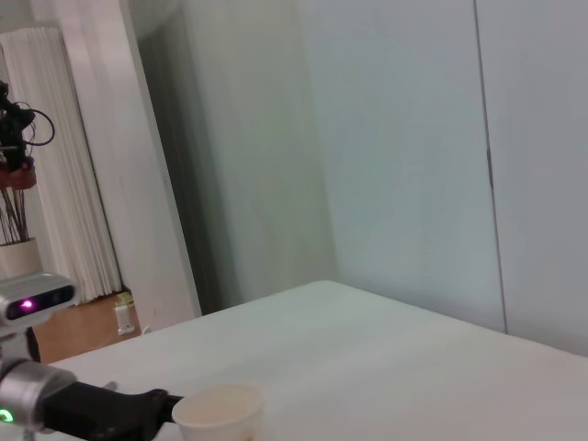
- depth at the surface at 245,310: 95 centimeters
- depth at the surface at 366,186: 93 centimeters
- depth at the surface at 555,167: 61 centimeters
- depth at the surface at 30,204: 406 centimeters
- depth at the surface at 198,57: 188 centimeters
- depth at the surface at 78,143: 387 centimeters
